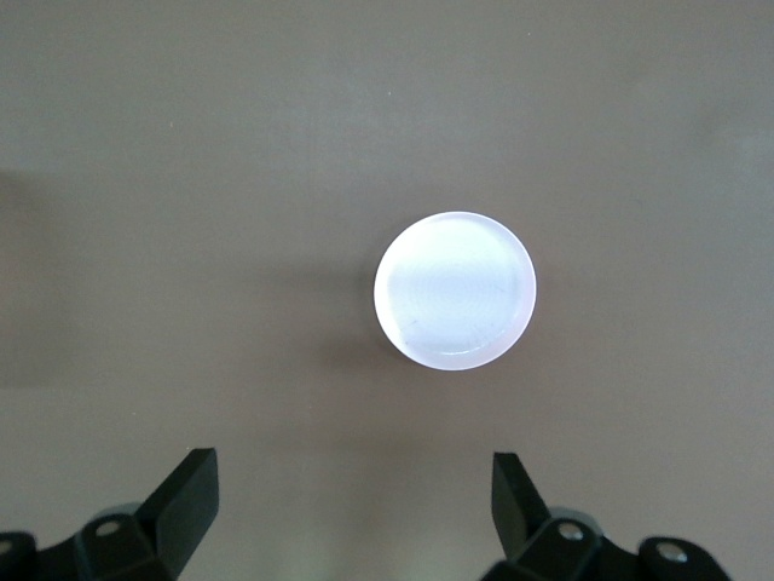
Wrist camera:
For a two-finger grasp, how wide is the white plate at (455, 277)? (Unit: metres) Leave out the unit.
0.185
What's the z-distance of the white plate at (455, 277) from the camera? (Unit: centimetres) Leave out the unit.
54.5
